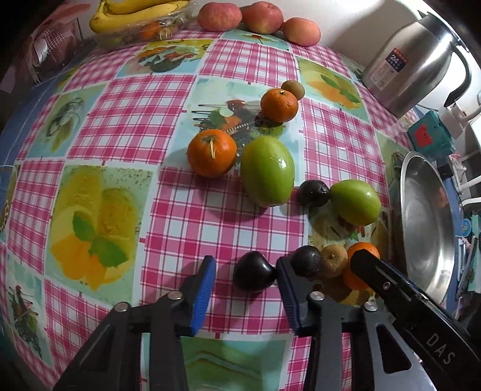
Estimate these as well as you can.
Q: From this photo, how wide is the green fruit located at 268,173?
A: Width-wise, the green fruit located at 268,173 comes in at 3.7 cm.
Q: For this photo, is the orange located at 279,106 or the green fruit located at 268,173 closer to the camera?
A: Of the orange located at 279,106 and the green fruit located at 268,173, the one in front from the camera's view is the green fruit.
